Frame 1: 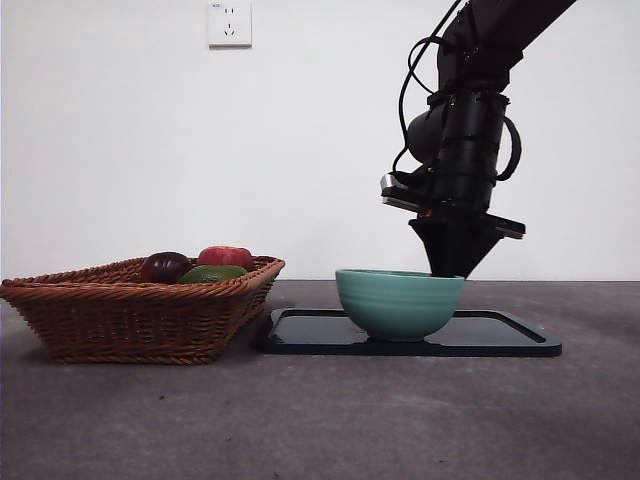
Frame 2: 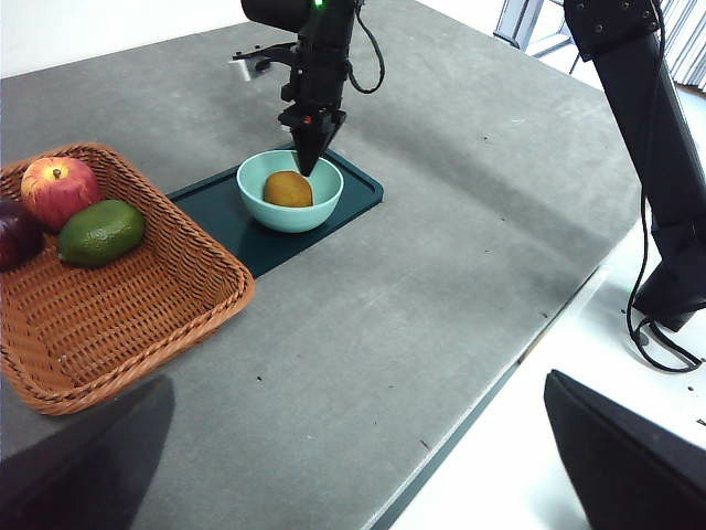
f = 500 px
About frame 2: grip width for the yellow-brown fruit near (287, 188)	5.5 centimeters
